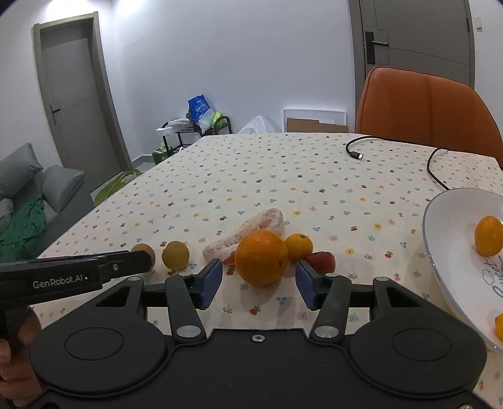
To push the small yellow-green fruit at (x=175, y=253) away from the small orange fruit at (x=261, y=257), which side of the small yellow-green fruit at (x=175, y=253) does my hand go on, right or left, from the camera's view?
Answer: right
If the robot turned its wrist camera as little as possible so that the small yellow-green fruit at (x=175, y=253) just slipped out of view, would it turn right or left?
Answer: right
